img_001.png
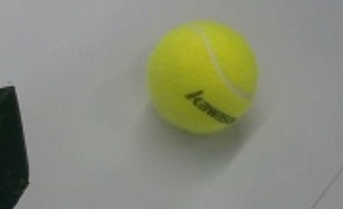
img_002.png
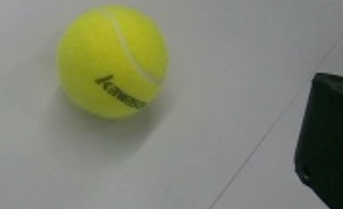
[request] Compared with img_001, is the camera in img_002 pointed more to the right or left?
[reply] right
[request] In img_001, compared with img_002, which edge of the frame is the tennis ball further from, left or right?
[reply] left
